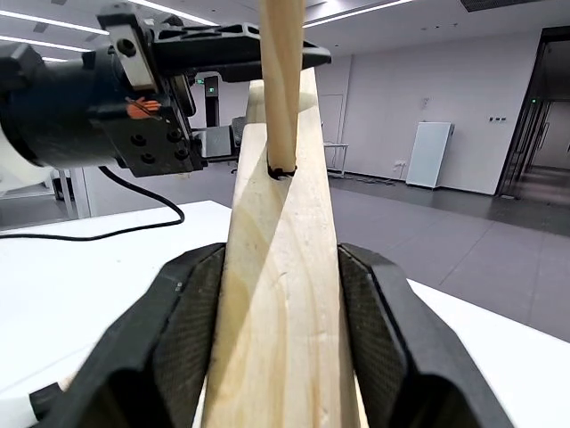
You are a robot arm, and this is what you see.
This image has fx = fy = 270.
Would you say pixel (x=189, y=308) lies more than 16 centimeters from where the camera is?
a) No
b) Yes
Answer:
a)
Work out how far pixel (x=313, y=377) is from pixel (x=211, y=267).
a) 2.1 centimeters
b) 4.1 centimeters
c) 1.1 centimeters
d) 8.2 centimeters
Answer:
b)
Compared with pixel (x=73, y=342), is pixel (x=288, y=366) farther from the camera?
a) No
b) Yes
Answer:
a)
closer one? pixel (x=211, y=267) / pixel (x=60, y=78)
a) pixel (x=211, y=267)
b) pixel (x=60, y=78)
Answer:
a)
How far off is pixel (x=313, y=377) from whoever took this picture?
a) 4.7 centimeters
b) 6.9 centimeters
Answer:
b)
